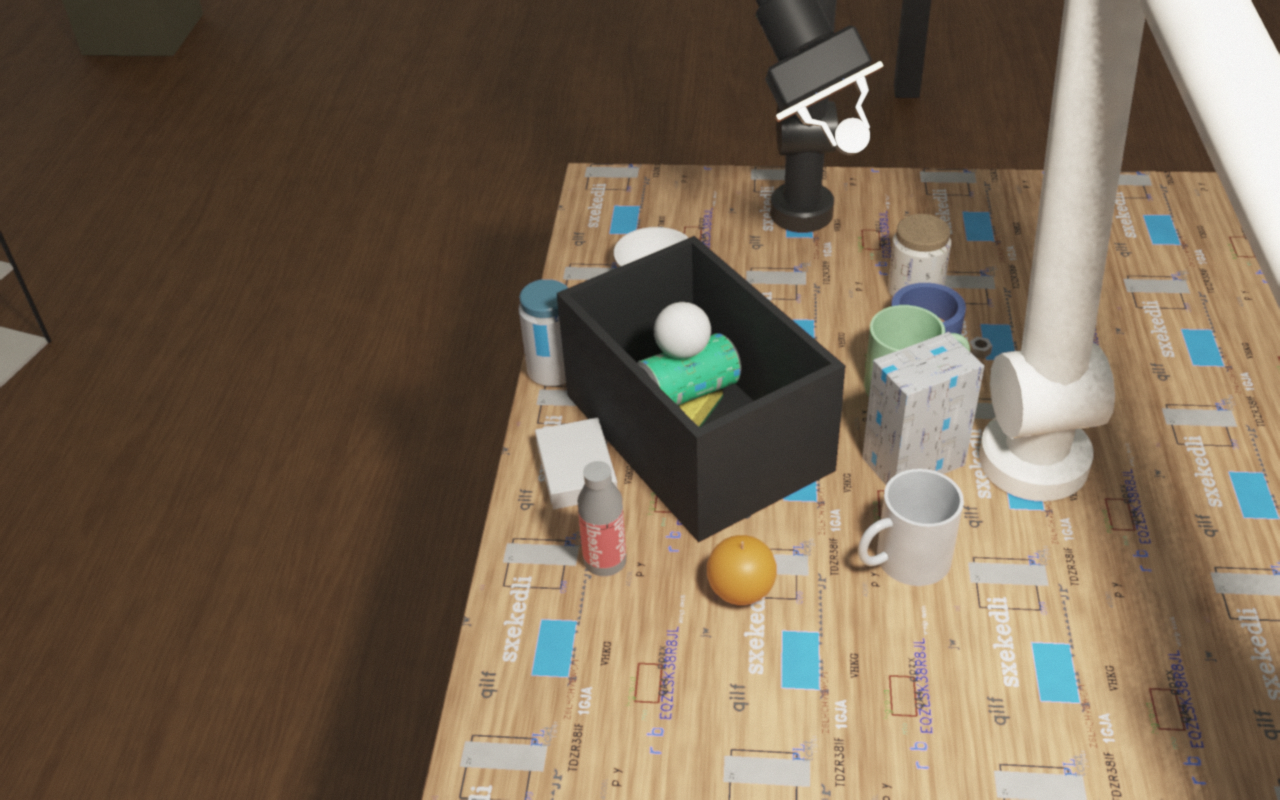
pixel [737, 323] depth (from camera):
1.6 m
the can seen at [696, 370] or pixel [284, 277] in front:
The can seen at [696, 370]
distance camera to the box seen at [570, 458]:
1.5 m
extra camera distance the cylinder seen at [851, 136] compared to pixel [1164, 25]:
0.4 m
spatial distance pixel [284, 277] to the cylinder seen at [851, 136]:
1.8 m
